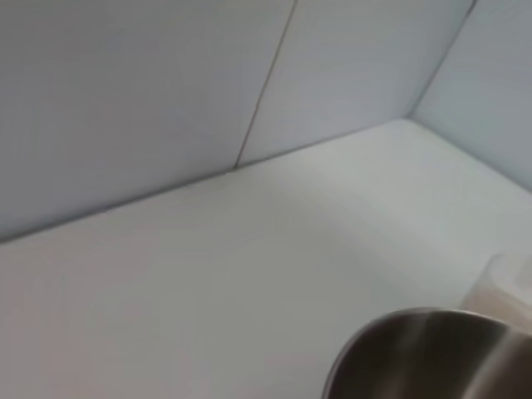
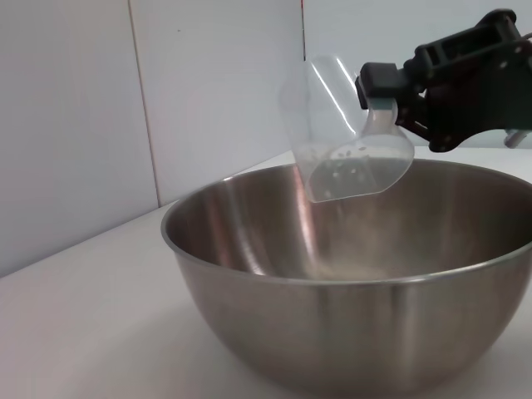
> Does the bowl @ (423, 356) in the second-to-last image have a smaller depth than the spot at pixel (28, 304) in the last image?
Yes
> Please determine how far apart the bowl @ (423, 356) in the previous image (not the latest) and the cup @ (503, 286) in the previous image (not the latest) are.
Around 0.103 m
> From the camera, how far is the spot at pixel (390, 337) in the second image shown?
Around 0.222 m
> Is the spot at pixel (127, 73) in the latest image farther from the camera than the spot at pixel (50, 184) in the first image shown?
Yes
